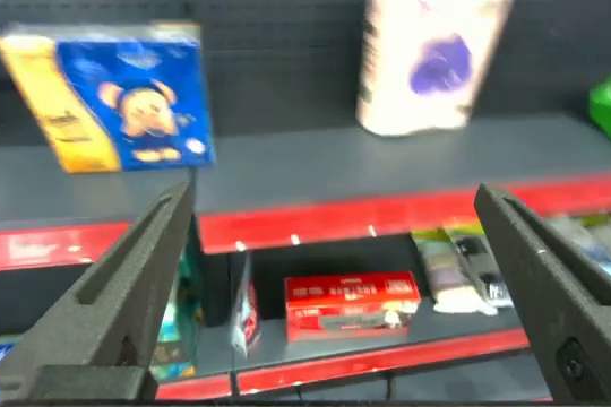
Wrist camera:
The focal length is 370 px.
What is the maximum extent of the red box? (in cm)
24 centimeters.
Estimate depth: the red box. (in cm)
66 centimeters.
